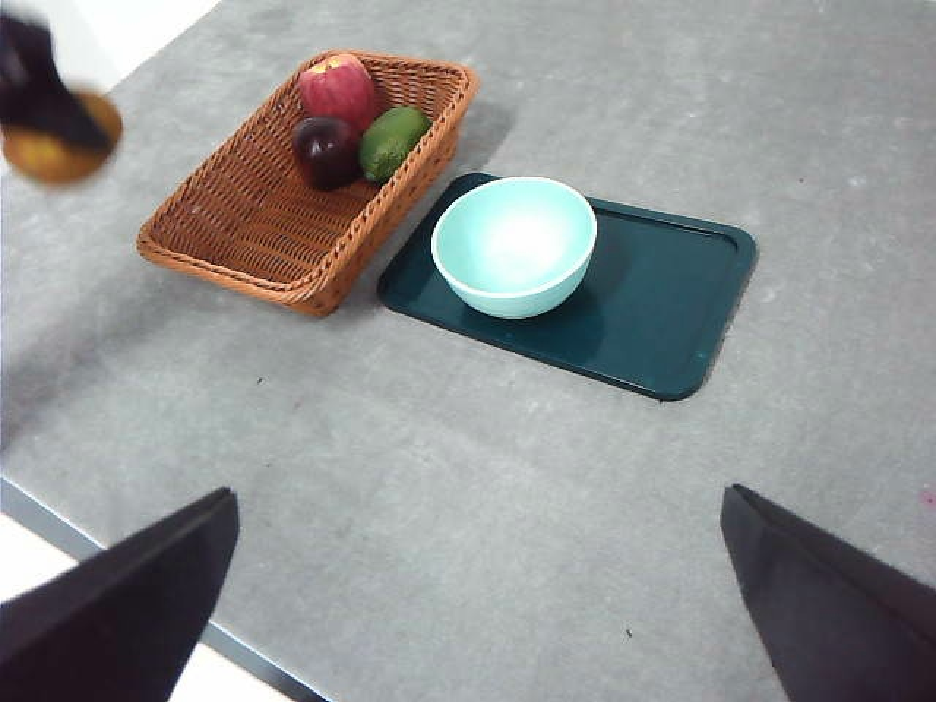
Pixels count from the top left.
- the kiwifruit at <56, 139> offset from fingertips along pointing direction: 30.3 centimetres.
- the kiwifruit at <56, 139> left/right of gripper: Left.
